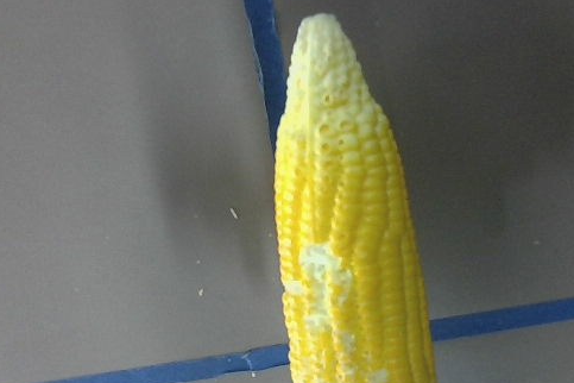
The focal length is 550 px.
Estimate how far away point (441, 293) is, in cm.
22.4
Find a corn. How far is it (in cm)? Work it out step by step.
Position in the image: (363, 369)
Endpoints: (280, 264), (416, 248)
Apparent span = √((416 - 280)² + (264 - 248)²) = 137 px
True span ≈ 4.5 cm
Depth = focal length × true span / apparent span = 550 × 4.5 / 137 = 18.1 cm
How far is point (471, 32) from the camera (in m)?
0.197
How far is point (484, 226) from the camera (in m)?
0.217
